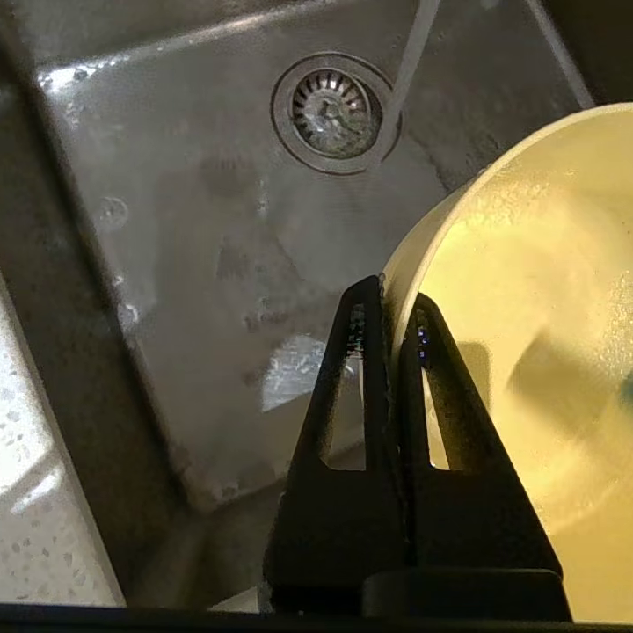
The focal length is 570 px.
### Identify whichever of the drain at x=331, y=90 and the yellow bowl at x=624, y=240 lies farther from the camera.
Farther: the drain

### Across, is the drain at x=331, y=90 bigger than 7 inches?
no

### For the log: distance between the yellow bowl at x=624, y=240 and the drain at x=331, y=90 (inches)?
Estimated: 15.9 inches.

